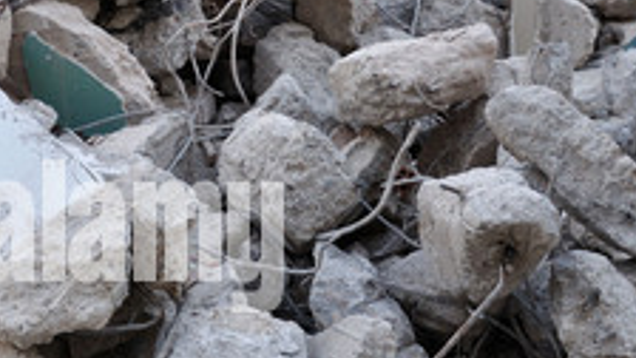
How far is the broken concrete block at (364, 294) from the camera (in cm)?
419.5
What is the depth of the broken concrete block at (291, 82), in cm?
529.7
